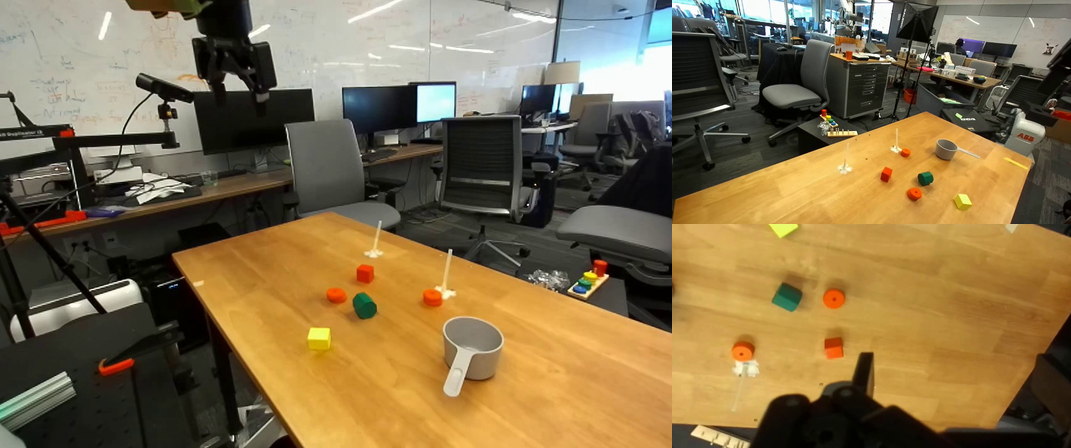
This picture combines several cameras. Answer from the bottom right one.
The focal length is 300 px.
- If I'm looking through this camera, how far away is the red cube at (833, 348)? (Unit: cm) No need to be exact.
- Roughly 58 cm from the viewpoint.
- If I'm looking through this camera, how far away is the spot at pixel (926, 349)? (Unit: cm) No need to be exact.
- Roughly 66 cm from the viewpoint.
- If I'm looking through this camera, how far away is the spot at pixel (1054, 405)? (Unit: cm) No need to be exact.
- Roughly 13 cm from the viewpoint.
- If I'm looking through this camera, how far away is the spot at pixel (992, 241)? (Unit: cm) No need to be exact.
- Roughly 54 cm from the viewpoint.
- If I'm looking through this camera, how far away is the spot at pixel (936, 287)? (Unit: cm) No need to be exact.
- Roughly 58 cm from the viewpoint.
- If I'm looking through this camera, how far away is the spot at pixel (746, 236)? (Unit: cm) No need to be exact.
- Roughly 49 cm from the viewpoint.
